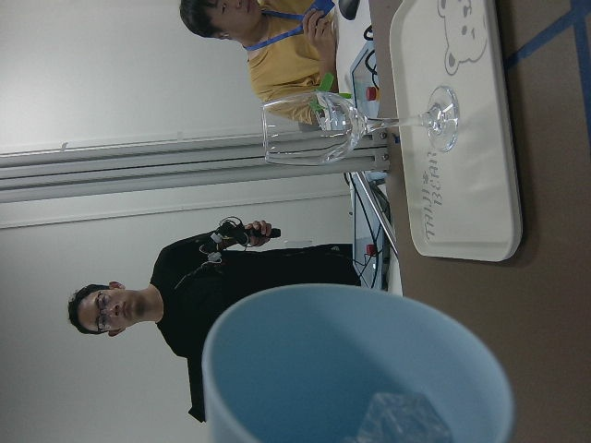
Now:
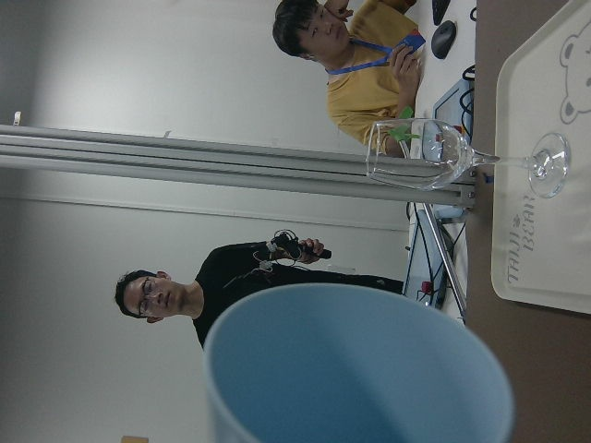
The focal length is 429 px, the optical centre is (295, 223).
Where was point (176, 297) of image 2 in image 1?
[132, 305]
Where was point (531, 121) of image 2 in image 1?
[423, 76]
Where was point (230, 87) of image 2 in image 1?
[152, 78]
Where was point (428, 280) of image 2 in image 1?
[370, 242]
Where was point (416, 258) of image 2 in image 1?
[358, 222]
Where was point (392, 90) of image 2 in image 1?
[312, 58]
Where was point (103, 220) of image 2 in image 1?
[45, 238]
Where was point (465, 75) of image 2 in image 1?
[366, 35]
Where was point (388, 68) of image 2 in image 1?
[304, 36]
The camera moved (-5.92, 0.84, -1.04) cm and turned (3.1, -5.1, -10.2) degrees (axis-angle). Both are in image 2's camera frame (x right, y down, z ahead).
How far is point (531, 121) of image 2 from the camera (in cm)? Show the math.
Match in image 1: (423, 76)
Lens distortion: small
Corrected for the turn = (423, 76) rotated by (-3.1, 5.1, 10.2) degrees = (486, 126)
Parallax in x = 486 − 531 = -45 px
Pixels from centre = 486 − 295 = 191 px
Depth = (focal length × move right − pixels from centre × move ahead) ÷ parallax = (429 × (-5.92) − 191 × (-1.04)) ÷ (-45) = (-2539.68 − (-198.64)) ÷ (-45) = -2341.04 ÷ (-45) = 52.0 cm
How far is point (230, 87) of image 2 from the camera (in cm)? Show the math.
Match in image 1: (152, 78)
Lens distortion: small
Corrected for the turn = (152, 78) rotated by (-3.1, 5.1, 10.2) degrees = (220, 88)
Parallax in x = 220 − 230 = -10 px
Pixels from centre = 220 − 295 = -75 px
Depth = (focal length × move right − pixels from centre × move ahead) ÷ parallax = (429 × (-5.92) − (-75) × (-1.04)) ÷ (-10) = (-2539.68 − 78) ÷ (-10) = -2617.68 ÷ (-10) = 261.8 cm
